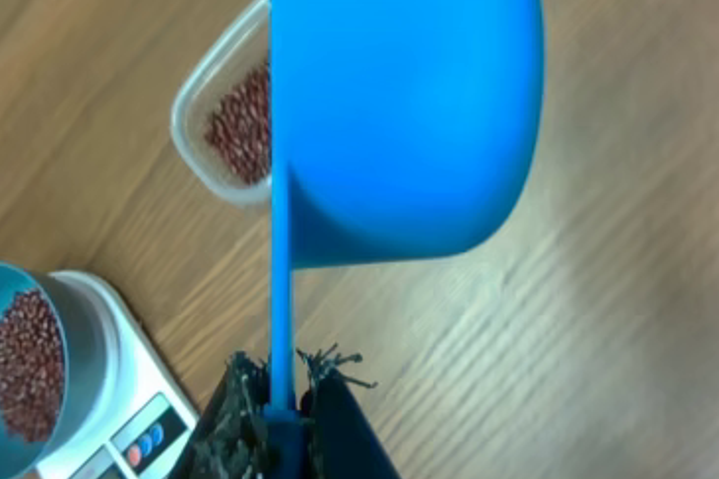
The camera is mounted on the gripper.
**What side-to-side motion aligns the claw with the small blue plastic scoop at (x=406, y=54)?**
right 0.6 in

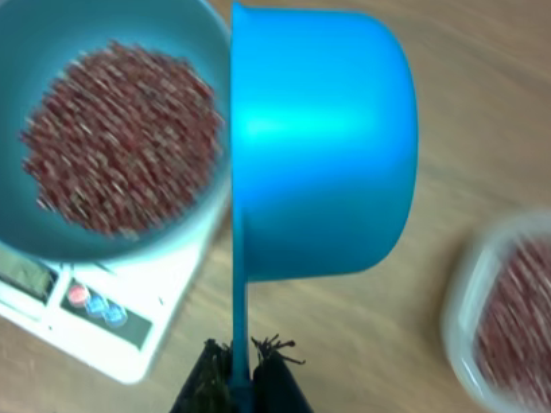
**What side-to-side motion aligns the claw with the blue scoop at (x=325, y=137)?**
right 0.6 in

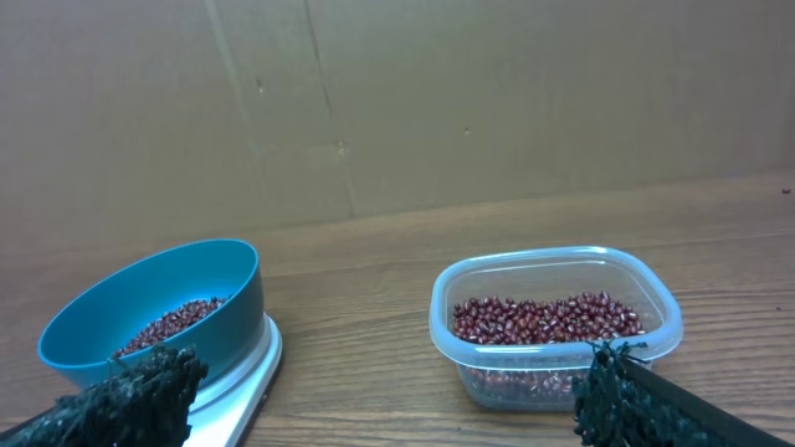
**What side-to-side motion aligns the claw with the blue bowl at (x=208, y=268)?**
left 7.5 in

